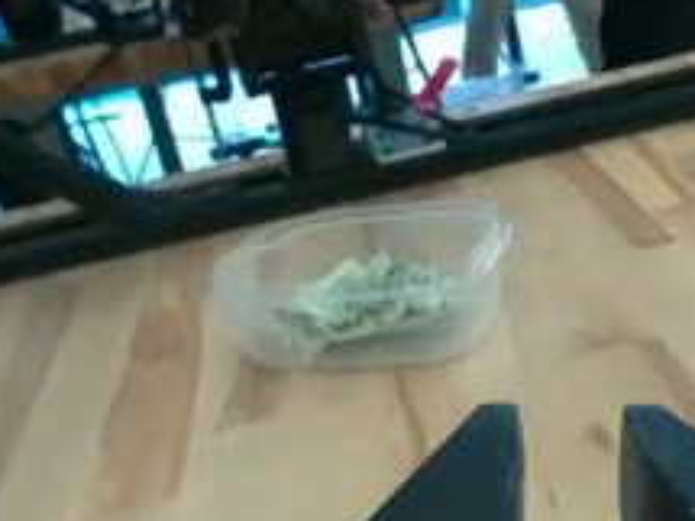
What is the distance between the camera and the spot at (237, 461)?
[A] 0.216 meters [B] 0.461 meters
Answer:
[B]
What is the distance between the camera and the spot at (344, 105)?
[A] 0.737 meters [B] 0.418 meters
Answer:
[A]
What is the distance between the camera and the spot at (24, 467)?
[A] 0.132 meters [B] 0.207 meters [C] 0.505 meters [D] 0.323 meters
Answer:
[C]
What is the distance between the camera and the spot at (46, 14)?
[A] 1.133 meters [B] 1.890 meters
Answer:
[B]
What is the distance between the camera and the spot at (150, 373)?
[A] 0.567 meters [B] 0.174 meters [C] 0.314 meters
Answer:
[A]
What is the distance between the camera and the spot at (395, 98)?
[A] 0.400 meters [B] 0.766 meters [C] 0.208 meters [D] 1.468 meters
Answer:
[B]
